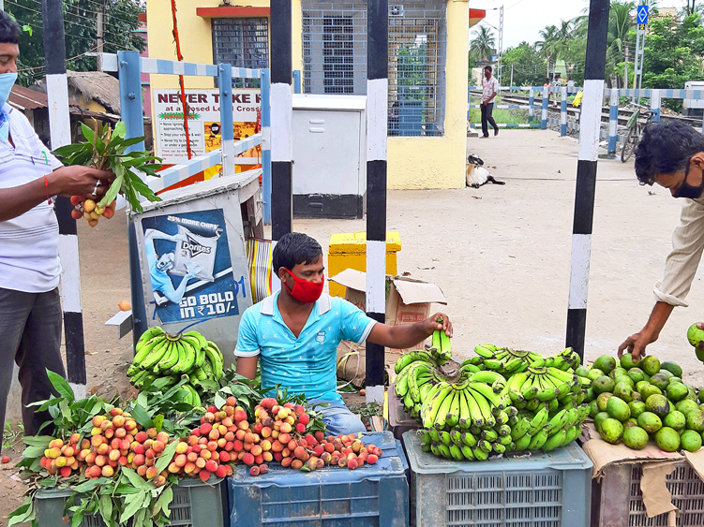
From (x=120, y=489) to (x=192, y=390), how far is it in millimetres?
709

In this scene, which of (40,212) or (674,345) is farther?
(674,345)

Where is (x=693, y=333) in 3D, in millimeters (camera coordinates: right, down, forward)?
(1533, 316, 3120)

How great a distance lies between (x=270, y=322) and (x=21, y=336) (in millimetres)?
1048

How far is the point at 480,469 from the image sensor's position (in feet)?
8.78

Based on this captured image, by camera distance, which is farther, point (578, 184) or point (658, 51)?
point (658, 51)

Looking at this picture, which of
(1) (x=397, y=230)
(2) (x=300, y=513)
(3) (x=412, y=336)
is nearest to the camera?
(2) (x=300, y=513)

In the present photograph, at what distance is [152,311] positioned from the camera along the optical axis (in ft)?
14.6

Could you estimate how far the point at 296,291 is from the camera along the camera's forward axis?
10.5 ft

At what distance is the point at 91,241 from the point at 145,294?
5498mm

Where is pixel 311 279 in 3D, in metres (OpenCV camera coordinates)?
(-0.18, 0.07, 3.18)

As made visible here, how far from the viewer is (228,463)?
2723 mm

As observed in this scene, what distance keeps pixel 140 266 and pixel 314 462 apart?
2.28 metres

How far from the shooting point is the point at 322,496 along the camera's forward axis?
2.64m

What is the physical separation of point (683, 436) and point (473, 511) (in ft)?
3.10

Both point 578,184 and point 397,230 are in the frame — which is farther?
point 397,230

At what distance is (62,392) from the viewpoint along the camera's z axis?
9.69ft

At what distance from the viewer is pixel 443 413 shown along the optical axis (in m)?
2.77

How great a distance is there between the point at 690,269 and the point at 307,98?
25.5 ft

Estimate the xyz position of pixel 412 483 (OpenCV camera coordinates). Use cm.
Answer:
(24, 86, 277)

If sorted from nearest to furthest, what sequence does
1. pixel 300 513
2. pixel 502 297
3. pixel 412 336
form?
pixel 300 513 < pixel 412 336 < pixel 502 297

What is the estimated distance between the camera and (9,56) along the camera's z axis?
2836 millimetres

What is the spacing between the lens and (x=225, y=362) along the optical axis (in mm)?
4686
